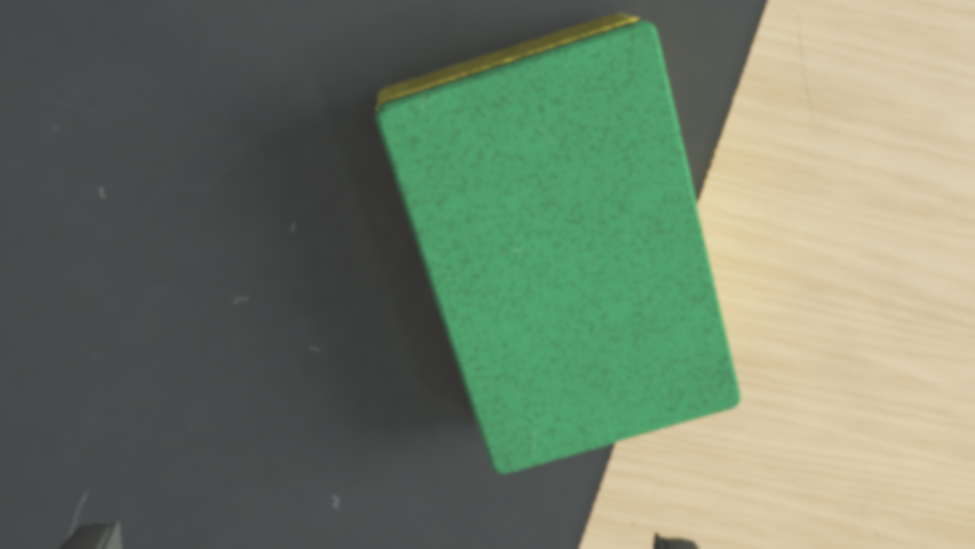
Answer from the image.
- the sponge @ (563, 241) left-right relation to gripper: right
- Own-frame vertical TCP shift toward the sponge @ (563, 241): up
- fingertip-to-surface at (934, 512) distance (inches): 8.0
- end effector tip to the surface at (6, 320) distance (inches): 5.9
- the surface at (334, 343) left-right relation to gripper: left
